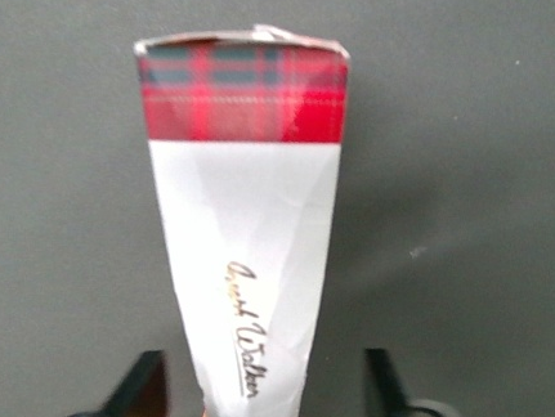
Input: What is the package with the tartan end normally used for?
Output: holding a product
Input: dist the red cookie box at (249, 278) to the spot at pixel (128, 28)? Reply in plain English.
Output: Somewhere around 0.135 m.
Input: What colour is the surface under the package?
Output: dark grey
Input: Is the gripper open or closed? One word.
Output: open
